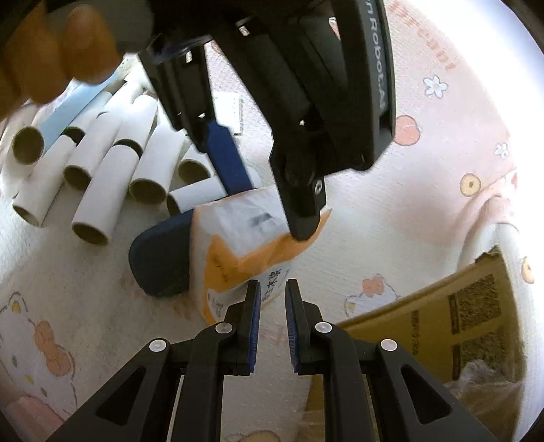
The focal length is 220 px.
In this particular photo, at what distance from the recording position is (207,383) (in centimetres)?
5.0

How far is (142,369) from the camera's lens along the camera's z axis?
52 mm

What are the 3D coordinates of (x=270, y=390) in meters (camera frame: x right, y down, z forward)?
(-0.001, 0.191, 0.190)

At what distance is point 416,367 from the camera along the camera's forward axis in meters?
0.050

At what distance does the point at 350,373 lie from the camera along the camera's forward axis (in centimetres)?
5.3

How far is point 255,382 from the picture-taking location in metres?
0.191

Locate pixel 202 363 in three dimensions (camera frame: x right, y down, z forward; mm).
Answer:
(-23, 47, 58)

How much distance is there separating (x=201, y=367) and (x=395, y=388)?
0.207ft

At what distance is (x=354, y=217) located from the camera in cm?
31.6

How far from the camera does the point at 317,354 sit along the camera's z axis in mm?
69

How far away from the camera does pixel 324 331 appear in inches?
2.98

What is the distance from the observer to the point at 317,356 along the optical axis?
68 mm

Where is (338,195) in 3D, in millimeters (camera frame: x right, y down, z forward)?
(101, -40, 319)
